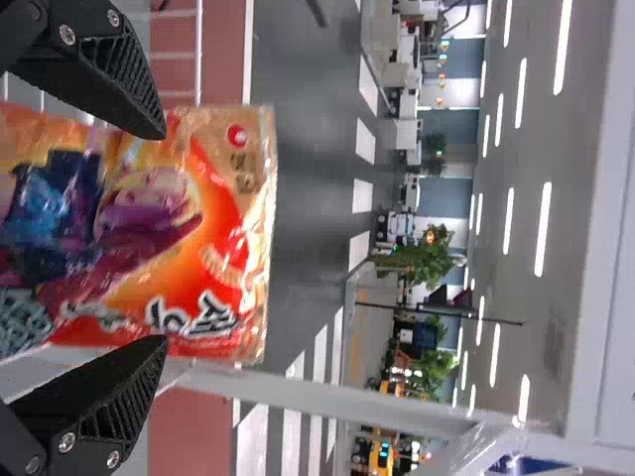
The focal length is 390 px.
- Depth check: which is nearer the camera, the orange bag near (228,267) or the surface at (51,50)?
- the surface at (51,50)
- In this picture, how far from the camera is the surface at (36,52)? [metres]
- approximately 0.100 m
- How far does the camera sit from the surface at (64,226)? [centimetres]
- approximately 18.4 cm
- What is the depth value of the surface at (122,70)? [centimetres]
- approximately 12.5 cm
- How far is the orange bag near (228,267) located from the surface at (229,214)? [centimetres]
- approximately 3.0 cm
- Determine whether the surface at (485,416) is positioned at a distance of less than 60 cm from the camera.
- yep
